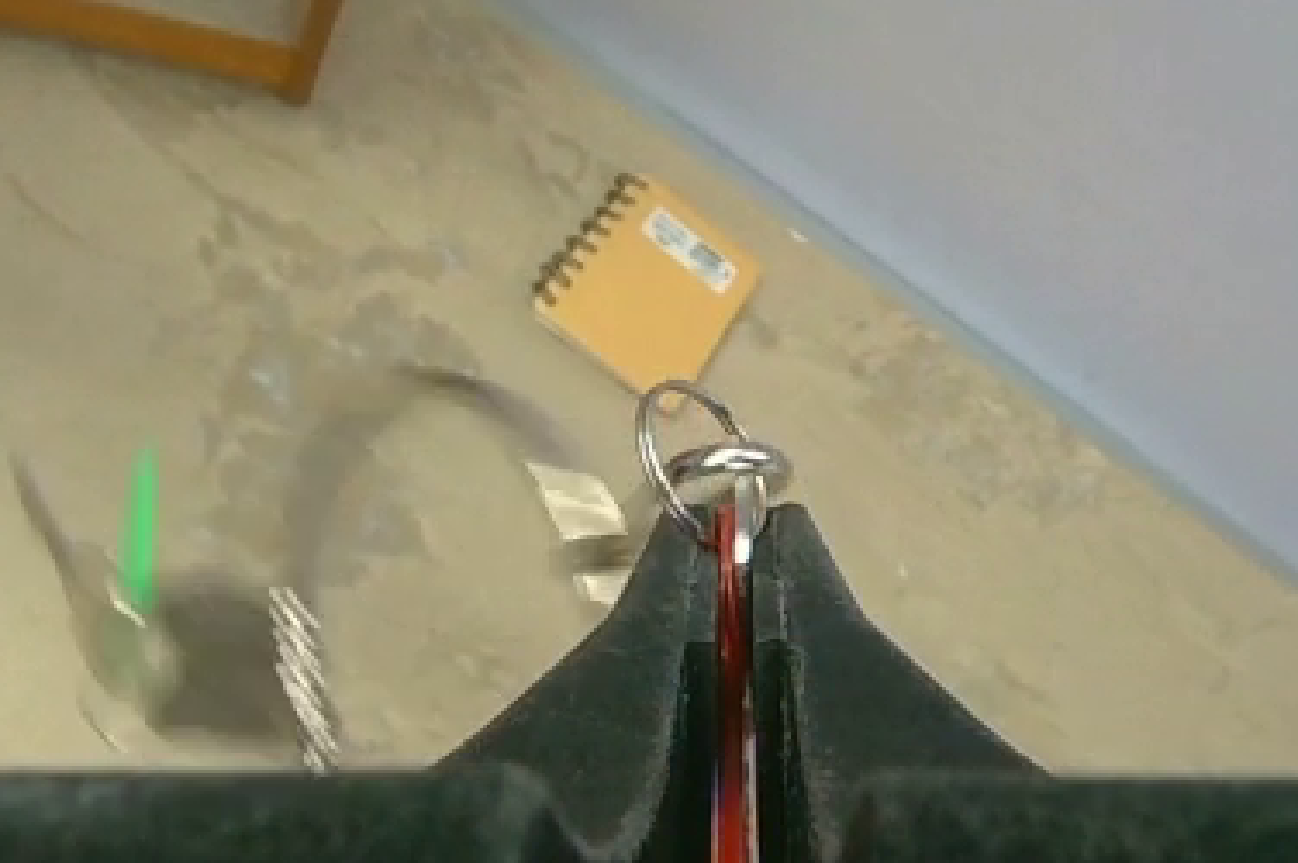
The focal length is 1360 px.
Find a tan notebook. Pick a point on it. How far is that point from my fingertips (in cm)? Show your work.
Where the fingertips would meet: at (737, 528), depth ≈ 15.0 cm
Tan notebook: at (643, 288), depth ≈ 64.0 cm
Ahead = object depth − fingertip depth = 64.0 − 15.0 = 49.0 cm
Right of the fingertips ≈ -4.8 cm
Down from the fingertips ≈ -6.1 cm
Straight-line distance = √(ahead² + right² + down²) = √(49.0² + (-4.8)² + (-6.1)²) = 49.6 cm
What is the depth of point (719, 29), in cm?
69.2
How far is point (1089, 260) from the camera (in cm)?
70.8
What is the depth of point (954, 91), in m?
0.667
